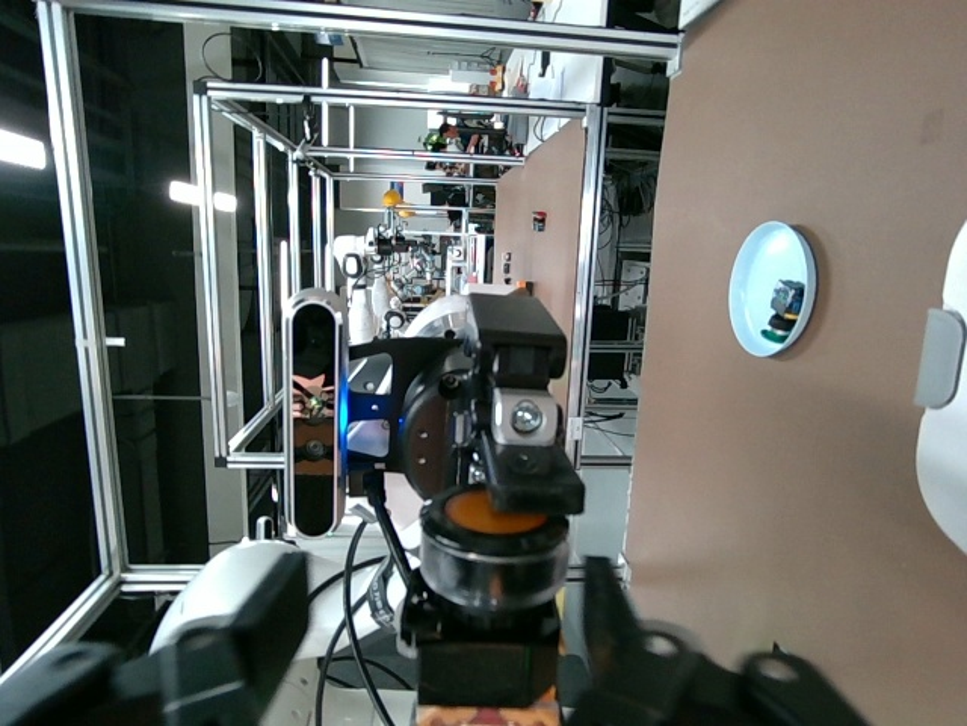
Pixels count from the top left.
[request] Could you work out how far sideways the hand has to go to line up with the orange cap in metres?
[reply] right by 0.012 meters
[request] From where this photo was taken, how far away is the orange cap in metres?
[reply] 0.137 meters
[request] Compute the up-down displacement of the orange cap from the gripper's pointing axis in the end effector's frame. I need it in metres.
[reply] up by 0.026 meters
